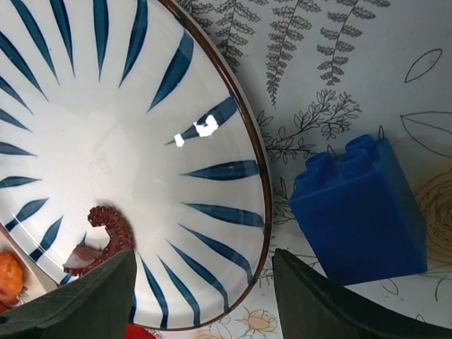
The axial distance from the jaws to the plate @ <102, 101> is seven centimetres.
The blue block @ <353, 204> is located seven centimetres from the end effector's fingertips.
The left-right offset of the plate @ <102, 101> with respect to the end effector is five centimetres left.
